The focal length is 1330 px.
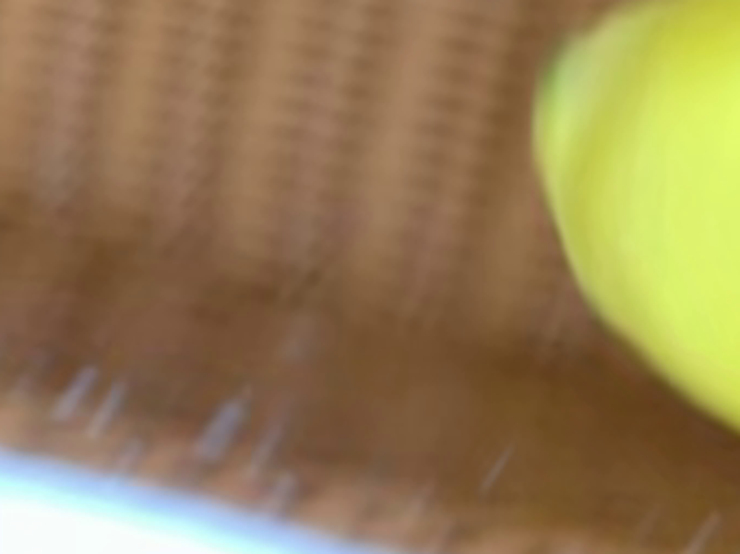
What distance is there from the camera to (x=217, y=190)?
0.873 ft

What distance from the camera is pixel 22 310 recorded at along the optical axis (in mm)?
243

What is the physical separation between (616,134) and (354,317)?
6.7 centimetres

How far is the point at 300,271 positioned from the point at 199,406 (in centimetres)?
4.7

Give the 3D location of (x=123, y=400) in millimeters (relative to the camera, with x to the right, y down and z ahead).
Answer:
(-43, 22, 230)

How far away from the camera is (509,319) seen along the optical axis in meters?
0.274

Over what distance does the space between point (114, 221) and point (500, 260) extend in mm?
79

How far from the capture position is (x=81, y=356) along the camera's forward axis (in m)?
0.236

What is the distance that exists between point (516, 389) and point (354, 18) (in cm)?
7.9

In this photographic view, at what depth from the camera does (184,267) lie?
268 millimetres

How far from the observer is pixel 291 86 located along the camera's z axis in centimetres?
26.5

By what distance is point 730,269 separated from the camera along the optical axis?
22.6 cm

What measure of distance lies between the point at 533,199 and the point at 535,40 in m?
0.031

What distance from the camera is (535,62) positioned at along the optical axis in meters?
0.268

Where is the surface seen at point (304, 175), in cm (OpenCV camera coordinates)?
(-1.3, -2.0, 26.8)

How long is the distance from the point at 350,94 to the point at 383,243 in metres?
0.030

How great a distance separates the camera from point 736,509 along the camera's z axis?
0.247 meters

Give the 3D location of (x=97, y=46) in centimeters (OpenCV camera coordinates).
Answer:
(-5.4, -4.6, 26.2)
